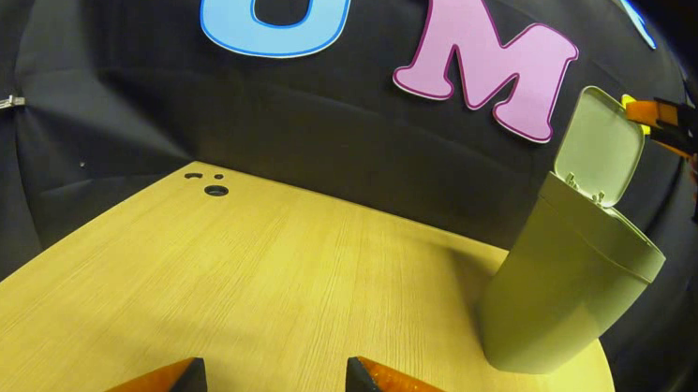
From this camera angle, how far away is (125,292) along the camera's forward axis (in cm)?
28.6

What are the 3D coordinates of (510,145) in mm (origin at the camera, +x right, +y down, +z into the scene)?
(350, -129, 570)

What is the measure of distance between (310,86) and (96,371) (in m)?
0.619

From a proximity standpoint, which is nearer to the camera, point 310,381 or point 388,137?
point 310,381

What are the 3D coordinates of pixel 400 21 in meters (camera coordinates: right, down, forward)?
(0.121, -0.372, 0.476)

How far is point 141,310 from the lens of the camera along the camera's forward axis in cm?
27.3

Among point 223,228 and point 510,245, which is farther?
point 510,245

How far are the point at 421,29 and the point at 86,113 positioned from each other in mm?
774

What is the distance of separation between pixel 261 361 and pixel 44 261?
371 millimetres

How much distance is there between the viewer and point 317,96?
568mm

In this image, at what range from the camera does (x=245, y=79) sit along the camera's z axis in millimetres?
550

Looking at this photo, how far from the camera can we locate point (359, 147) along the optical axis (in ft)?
2.045

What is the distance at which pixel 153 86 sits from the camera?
54.8cm

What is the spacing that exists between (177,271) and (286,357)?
21.0cm

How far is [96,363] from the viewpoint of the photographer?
0.578ft

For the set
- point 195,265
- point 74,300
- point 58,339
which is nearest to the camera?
point 58,339

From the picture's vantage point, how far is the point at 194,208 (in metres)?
0.531
